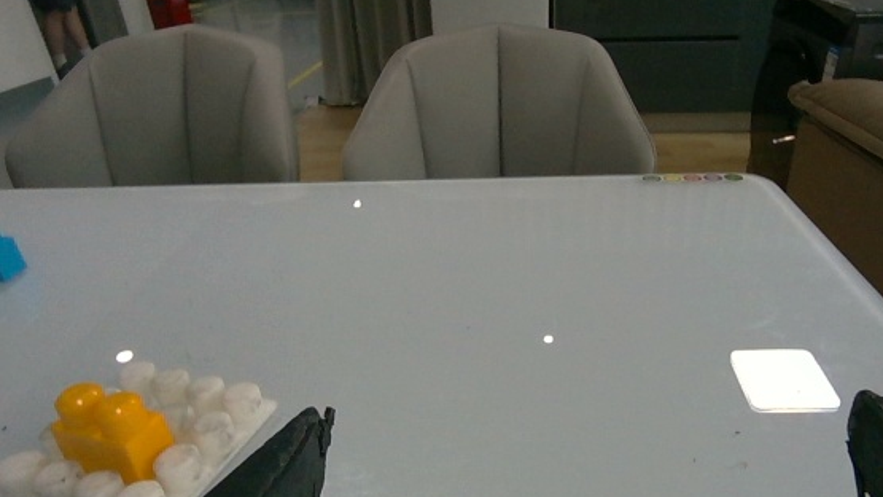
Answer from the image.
the orange-yellow two-stud plastic block at pixel (x=104, y=430) L-R distance from jaws:
254 mm left
Fingers up or down in cam image for the orange-yellow two-stud plastic block at pixel (x=104, y=430):
down
axial distance tip to the orange-yellow two-stud plastic block at pixel (x=104, y=430):
204 mm
